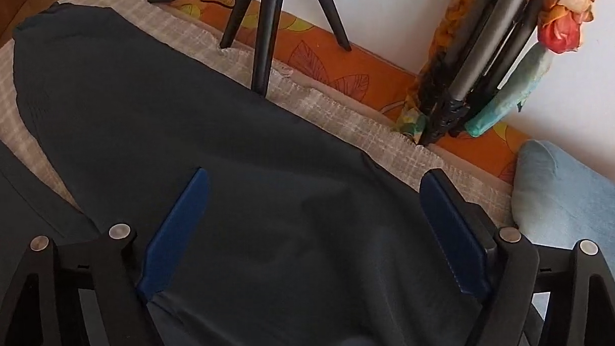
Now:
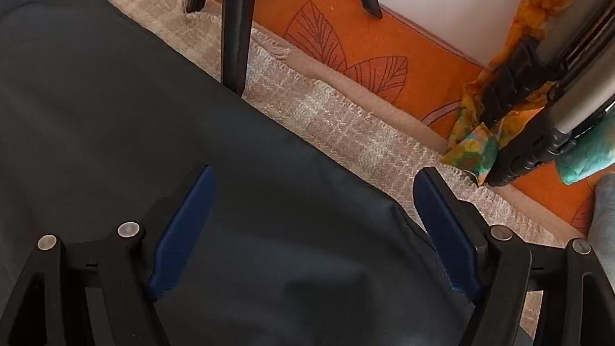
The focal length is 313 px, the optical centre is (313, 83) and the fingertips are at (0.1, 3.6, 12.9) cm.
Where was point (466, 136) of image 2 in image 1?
[405, 115]
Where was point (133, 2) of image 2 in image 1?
[176, 40]
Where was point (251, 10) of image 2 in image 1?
[273, 49]
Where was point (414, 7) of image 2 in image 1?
[372, 42]
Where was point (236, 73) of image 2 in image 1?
[262, 85]
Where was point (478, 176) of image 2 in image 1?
[414, 136]
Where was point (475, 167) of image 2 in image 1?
[411, 130]
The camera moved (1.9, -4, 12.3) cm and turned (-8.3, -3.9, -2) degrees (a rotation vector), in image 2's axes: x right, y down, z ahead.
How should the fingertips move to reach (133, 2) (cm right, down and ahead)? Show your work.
In image 1: (176, 40)
Lens distortion: too large to triangulate
Depth by eye: about 24.5 cm
Right of the camera: about -16.5 cm
Down from the camera: about -7.4 cm
From the fingertips = (right, down, depth) - fingertips = (-16.5, -7.4, 24.5) - (0.1, 3.6, 12.9) = (-16.6, -11.0, 11.6) cm
Between the fingers? no
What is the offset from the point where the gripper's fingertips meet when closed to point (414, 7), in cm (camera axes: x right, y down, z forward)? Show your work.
In image 1: (372, 42)
Lens distortion: too large to triangulate
Depth by eye: about 23.2 cm
Right of the camera: about 8.0 cm
Down from the camera: about -6.0 cm
From the fingertips = (right, down, depth) - fingertips = (8.0, -6.0, 23.2) - (0.1, 3.6, 12.9) = (7.9, -9.6, 10.3) cm
Between the fingers? no
